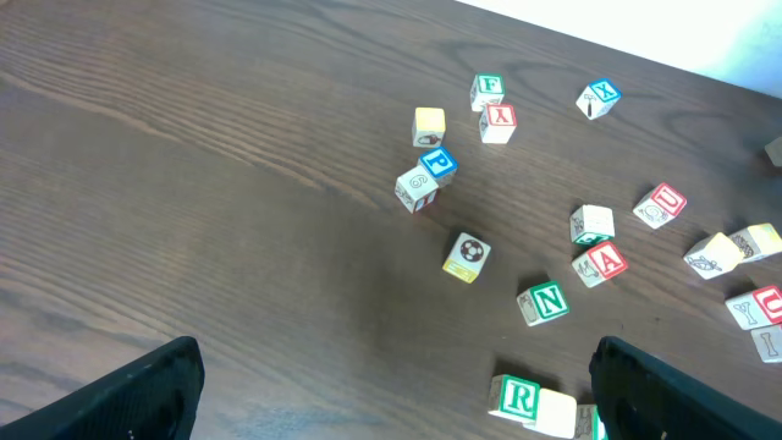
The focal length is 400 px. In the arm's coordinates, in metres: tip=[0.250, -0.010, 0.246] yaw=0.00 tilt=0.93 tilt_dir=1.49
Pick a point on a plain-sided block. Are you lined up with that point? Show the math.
Plain-sided block: pixel (715, 256)
Spot straight below the gripper: (356, 402)
Gap right in the image ≈ 0.336 m
Gap up in the image ≈ 0.130 m
Image right, in the arm's axes = (cos(yaw), sin(yaw)) = (cos(0.00), sin(0.00)) = (1.000, 0.000)
Image up, in the arm's axes = (-sin(yaw), cos(yaw)) = (0.000, 1.000)
Move = gap right × image right + gap up × image up = 0.336 × (1.000, 0.000) + 0.130 × (0.000, 1.000) = (0.336, 0.130) m
Target = tip + move = (0.250, -0.010) + (0.336, 0.130) = (0.586, 0.120) m
Distance to move = √(0.336² + 0.130²) = 0.360 m
Lined up (within 0.02 m)? 0.360 ≥ 0.02, so no
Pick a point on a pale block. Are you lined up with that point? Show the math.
Pale block: pixel (417, 185)
Spot straight below the gripper: (356, 402)
Gap right in the image ≈ 0.047 m
Gap up in the image ≈ 0.190 m
Image right, in the arm's axes = (cos(yaw), sin(yaw)) = (cos(0.00), sin(0.00)) = (1.000, 0.000)
Image up, in the arm's axes = (-sin(yaw), cos(yaw)) = (0.000, 1.000)
Move = gap right × image right + gap up × image up = 0.047 × (1.000, 0.000) + 0.190 × (0.000, 1.000) = (0.047, 0.190) m
Target = tip + move = (0.250, -0.010) + (0.047, 0.190) = (0.297, 0.180) m
Distance to move = √(0.047² + 0.190²) = 0.196 m
Lined up (within 0.02 m)? 0.196 ≥ 0.02, so no
